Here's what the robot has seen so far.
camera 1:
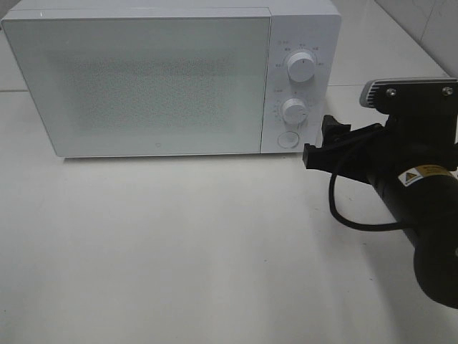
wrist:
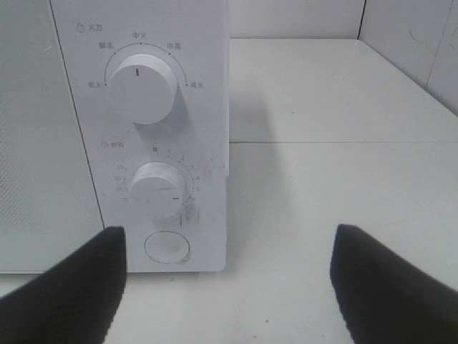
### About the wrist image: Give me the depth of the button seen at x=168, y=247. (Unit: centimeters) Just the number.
29.0

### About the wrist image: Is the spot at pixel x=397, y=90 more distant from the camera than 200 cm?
no

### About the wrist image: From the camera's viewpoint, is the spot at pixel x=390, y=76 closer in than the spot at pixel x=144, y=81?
no

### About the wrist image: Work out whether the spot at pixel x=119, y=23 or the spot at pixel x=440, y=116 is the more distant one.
spot at pixel x=440, y=116

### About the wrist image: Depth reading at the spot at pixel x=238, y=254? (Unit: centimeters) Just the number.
34.7

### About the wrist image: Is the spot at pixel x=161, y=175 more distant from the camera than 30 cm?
no

